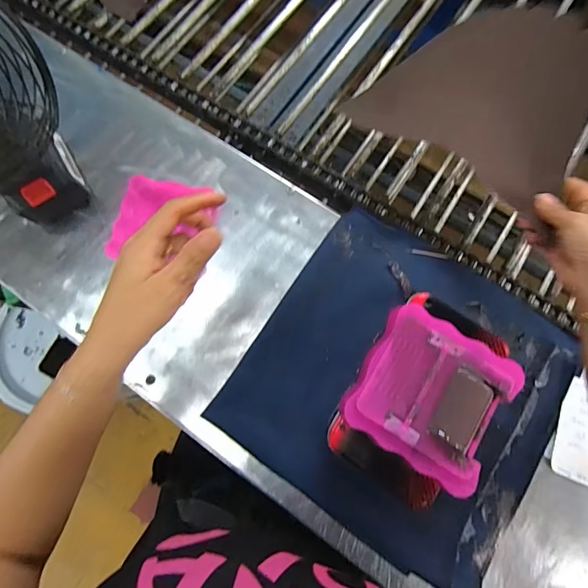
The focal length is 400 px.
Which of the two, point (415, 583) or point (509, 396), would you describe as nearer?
point (509, 396)

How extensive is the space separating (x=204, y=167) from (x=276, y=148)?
0.100 metres

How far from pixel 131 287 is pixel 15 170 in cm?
25.6

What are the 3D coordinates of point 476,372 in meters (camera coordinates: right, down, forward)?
(0.141, 0.058, 0.311)

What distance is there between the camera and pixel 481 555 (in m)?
0.404

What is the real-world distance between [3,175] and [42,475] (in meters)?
0.301

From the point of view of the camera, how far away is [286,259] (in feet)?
1.562

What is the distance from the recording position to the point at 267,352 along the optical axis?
1.482 ft

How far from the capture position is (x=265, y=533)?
1.424 ft

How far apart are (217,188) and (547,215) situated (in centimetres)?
37.1

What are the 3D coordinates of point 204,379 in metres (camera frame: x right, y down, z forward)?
(-0.098, 0.091, 0.460)

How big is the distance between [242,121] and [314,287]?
0.856 feet

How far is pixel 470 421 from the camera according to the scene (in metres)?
0.307

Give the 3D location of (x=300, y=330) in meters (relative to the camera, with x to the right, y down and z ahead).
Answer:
(0.009, 0.037, 0.452)

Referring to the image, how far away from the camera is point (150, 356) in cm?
46.3

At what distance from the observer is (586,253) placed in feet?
1.124

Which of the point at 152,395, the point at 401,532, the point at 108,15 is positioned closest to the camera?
the point at 401,532

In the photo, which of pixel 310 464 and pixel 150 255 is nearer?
pixel 150 255

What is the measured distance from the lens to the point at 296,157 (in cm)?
52.0

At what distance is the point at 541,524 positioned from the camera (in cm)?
41.0

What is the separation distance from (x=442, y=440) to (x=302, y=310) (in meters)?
0.201

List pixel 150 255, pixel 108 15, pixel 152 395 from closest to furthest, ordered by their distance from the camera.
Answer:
pixel 150 255, pixel 152 395, pixel 108 15

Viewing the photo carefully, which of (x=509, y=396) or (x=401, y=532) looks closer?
(x=509, y=396)
